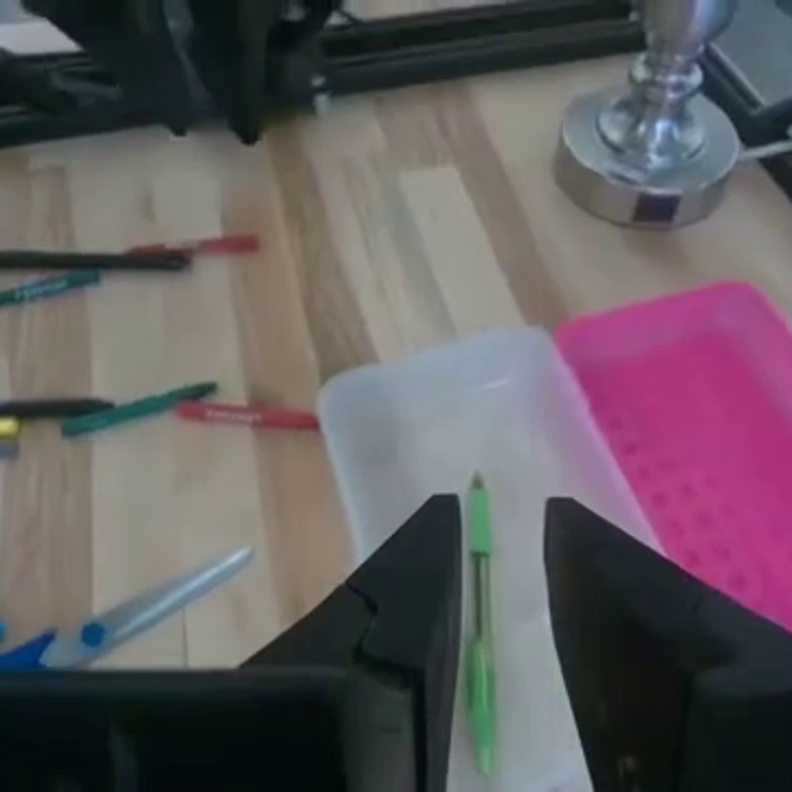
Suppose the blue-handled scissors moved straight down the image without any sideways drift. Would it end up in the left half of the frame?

yes

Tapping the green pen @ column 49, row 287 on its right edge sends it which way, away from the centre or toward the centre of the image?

away from the centre

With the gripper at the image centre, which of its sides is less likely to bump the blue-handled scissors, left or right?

right

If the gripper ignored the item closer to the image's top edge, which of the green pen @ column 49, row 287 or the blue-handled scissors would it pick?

the blue-handled scissors

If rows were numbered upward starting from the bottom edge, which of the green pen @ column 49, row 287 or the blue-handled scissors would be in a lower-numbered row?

the blue-handled scissors

